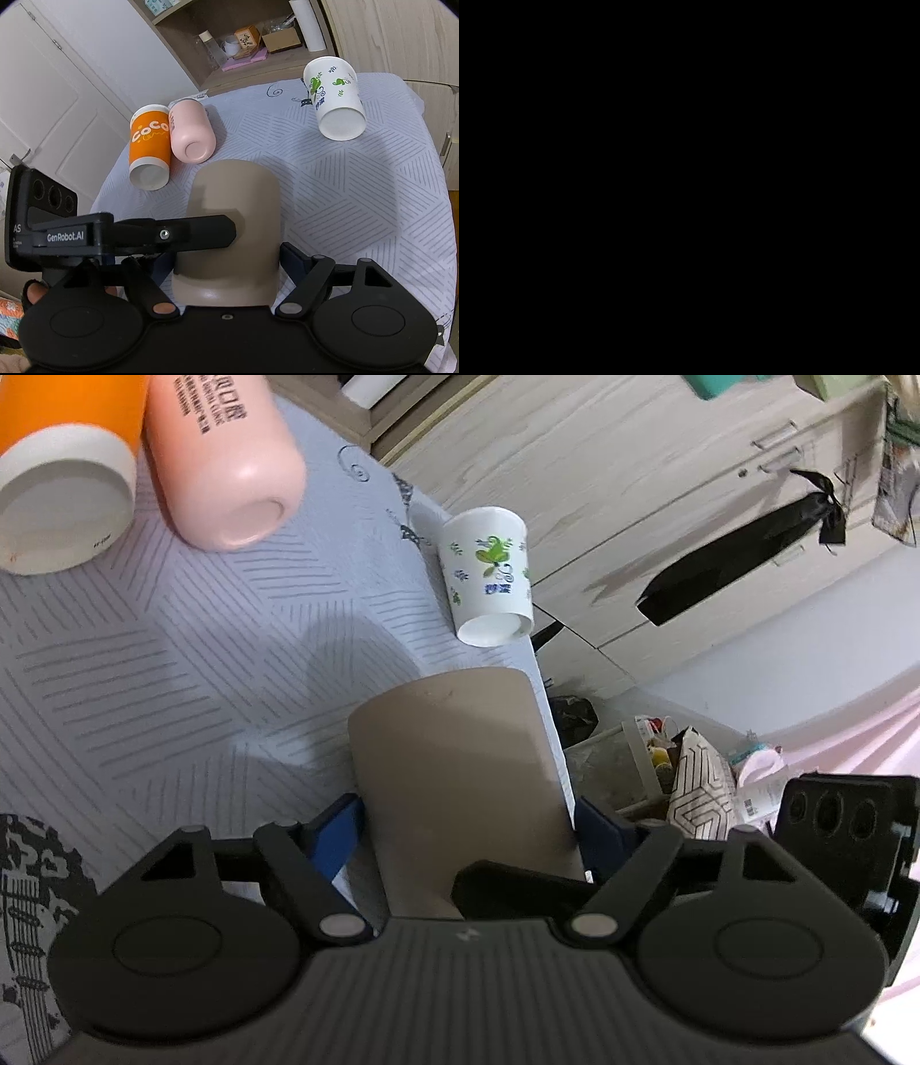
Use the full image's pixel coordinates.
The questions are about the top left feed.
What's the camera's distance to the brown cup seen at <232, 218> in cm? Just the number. 12.1
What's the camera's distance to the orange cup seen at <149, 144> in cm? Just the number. 28.1
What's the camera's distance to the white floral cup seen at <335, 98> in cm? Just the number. 16.4
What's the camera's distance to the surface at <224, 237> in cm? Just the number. 11.0
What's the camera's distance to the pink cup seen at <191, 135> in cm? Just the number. 24.7
